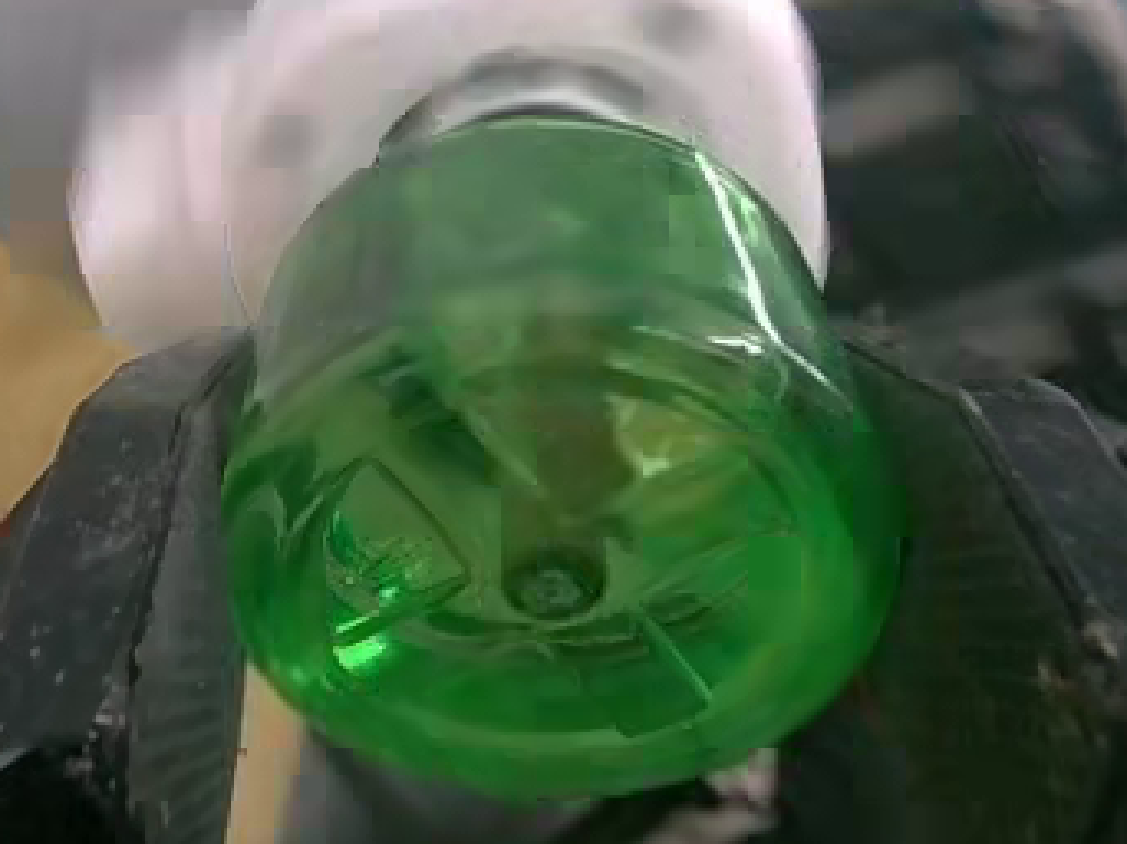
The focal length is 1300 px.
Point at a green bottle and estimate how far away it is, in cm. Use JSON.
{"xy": [568, 519], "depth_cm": 8.1}
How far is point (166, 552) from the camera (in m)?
0.069
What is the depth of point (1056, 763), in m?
0.063
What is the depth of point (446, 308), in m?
0.076
